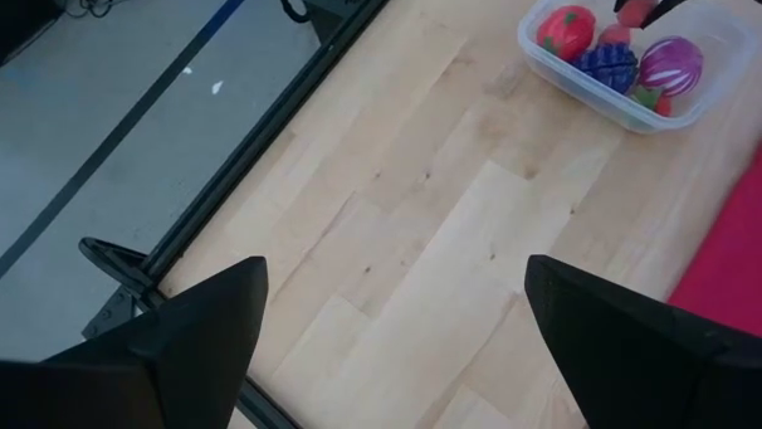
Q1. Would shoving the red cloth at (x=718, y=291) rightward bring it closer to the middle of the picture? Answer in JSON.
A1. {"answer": "no"}

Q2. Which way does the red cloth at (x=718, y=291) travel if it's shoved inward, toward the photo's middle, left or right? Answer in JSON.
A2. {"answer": "left"}

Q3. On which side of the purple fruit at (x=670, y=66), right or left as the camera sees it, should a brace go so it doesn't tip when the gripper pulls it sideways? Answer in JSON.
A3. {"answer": "left"}

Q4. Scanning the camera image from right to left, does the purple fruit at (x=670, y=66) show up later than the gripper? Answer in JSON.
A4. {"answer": "no"}

